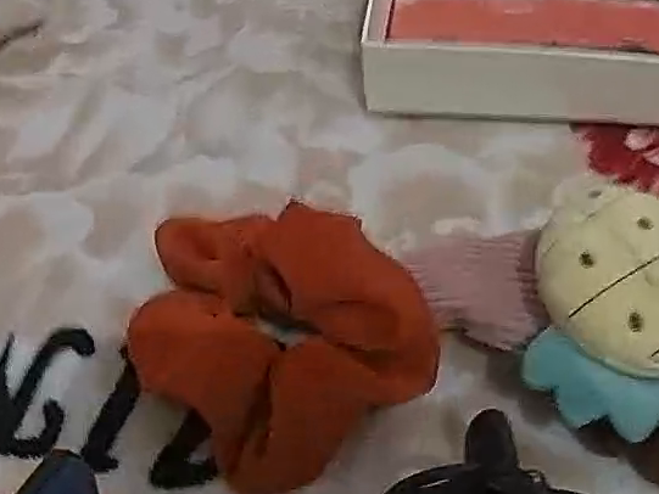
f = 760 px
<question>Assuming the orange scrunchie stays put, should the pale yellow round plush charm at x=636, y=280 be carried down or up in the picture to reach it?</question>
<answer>down</answer>
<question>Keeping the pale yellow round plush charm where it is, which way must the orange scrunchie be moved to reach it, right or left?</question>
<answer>right</answer>
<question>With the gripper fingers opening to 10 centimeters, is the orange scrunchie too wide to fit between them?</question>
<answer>nope</answer>
